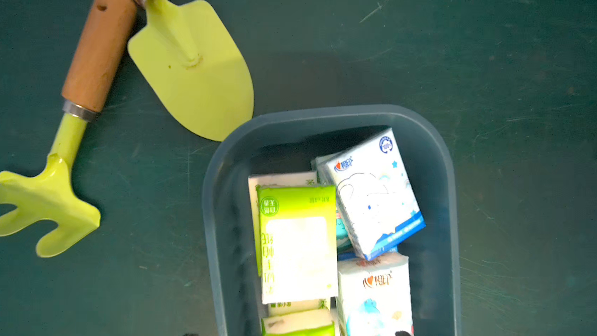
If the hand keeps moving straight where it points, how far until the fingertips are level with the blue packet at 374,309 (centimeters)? 5.8
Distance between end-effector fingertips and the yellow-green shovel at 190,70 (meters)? 0.184
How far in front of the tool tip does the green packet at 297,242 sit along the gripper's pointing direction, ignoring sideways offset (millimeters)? 69
